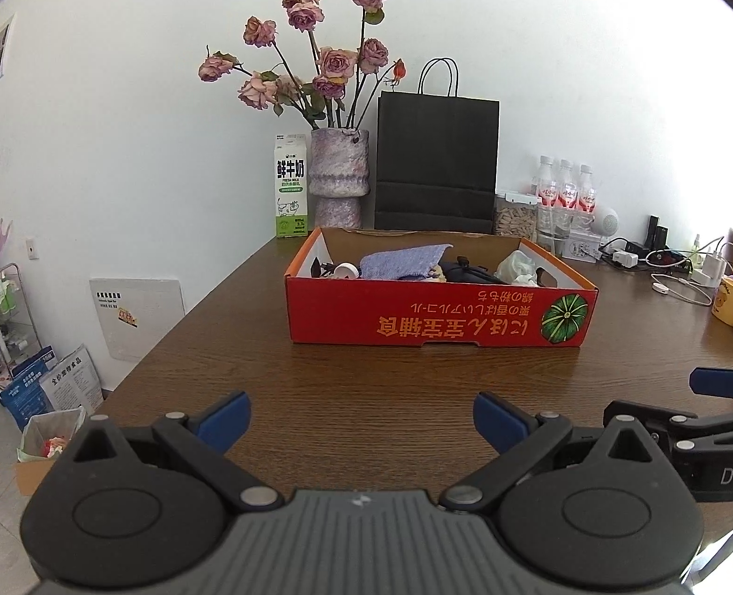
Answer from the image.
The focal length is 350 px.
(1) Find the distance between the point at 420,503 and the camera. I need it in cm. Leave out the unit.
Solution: 5.5
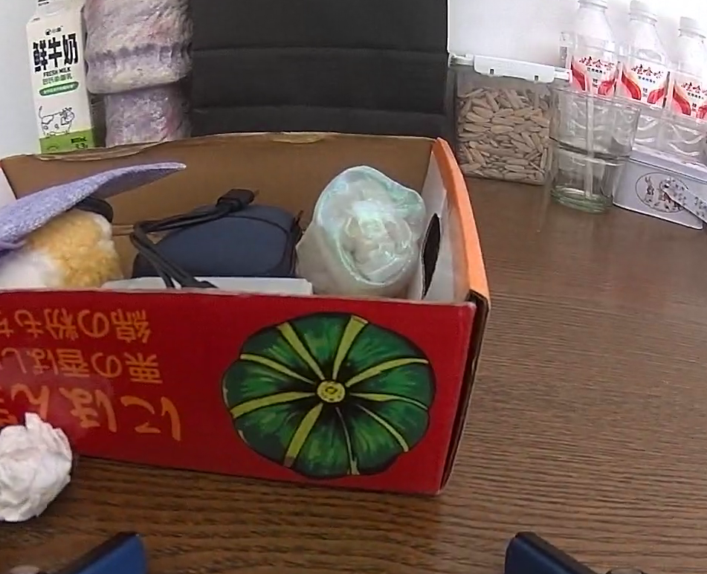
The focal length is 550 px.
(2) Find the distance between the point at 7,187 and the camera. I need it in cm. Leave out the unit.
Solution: 36.4
